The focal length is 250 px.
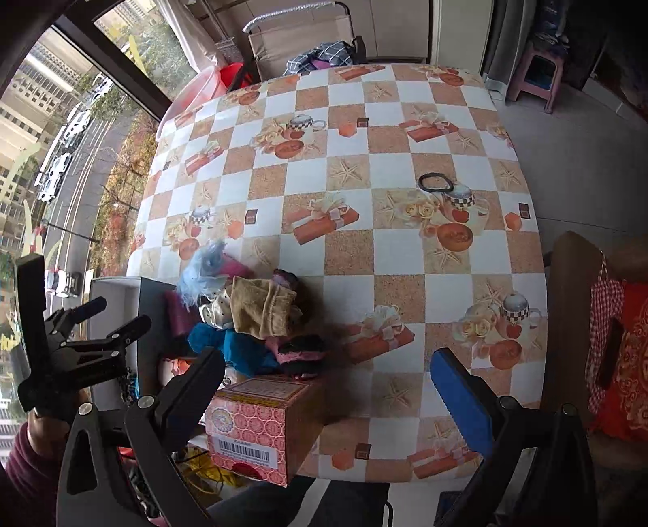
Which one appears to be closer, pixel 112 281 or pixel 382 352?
pixel 382 352

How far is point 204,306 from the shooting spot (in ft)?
0.944

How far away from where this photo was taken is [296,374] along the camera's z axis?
0.265 m

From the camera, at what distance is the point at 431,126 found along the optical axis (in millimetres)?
337

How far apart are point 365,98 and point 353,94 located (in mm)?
27

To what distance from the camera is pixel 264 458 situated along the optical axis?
0.159 metres

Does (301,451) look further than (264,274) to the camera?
No

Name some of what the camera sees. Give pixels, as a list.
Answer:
- black hair tie [435, 181]

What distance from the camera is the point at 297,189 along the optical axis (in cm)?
36.5

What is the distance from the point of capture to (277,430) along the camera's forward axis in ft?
0.535

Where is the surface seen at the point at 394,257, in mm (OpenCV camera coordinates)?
(88, -26, 317)

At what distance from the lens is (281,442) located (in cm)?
16.0

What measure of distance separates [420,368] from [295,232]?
9.90 inches

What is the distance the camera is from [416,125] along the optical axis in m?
0.343

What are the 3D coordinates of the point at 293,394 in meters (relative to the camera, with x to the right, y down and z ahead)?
(-0.031, 0.107, 0.210)

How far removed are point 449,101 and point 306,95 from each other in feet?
0.902

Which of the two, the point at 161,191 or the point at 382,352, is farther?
the point at 161,191

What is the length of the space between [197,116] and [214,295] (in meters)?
0.482
